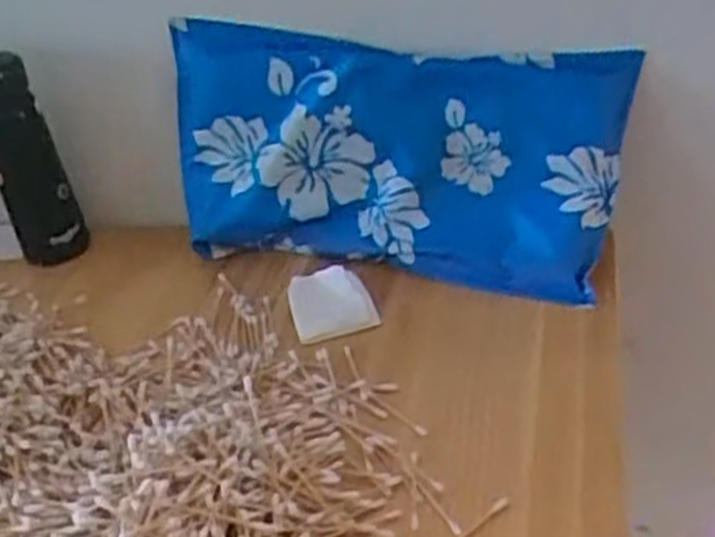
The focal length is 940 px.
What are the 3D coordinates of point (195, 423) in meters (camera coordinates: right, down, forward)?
(-0.104, 0.099, 0.605)

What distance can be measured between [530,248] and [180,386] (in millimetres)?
280

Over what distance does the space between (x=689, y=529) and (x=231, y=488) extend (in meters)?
0.436

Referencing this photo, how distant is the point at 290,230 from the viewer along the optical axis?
75.5 cm

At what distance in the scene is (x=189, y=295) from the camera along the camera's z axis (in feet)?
2.576

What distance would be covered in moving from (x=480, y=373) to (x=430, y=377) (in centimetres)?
3.8

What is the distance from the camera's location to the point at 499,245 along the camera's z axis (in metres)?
0.718

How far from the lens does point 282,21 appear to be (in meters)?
0.695

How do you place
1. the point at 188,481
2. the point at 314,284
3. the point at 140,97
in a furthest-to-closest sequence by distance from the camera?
the point at 140,97 → the point at 314,284 → the point at 188,481

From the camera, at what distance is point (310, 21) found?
28.17 inches

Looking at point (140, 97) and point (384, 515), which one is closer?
point (384, 515)

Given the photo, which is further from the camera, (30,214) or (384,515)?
(30,214)

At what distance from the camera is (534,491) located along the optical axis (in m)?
0.588

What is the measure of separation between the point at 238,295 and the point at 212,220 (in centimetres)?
6.5

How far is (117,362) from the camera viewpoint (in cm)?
70.3

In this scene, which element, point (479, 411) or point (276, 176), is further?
point (276, 176)

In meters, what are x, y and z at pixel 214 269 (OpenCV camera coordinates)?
(-0.118, 0.001, 0.783)

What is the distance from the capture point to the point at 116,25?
2.208ft

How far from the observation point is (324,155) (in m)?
0.717

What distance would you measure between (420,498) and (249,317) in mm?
218

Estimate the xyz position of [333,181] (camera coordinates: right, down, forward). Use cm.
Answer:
(-1.8, -6.7, 72.8)

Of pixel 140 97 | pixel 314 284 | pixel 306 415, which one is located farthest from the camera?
pixel 140 97

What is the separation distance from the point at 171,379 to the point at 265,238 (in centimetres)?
15.0
